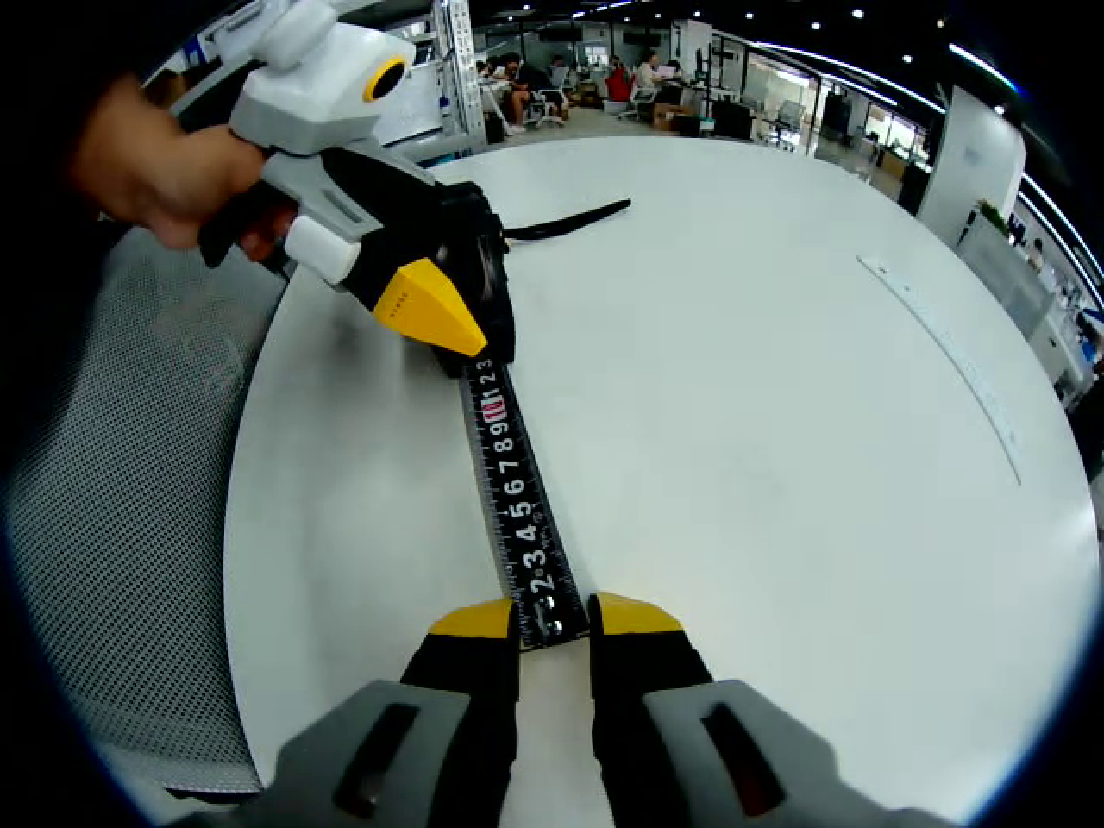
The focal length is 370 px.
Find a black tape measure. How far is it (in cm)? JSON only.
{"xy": [535, 568], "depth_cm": 11.8}
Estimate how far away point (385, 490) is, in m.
0.154
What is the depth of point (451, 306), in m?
0.135
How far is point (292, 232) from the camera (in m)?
0.100
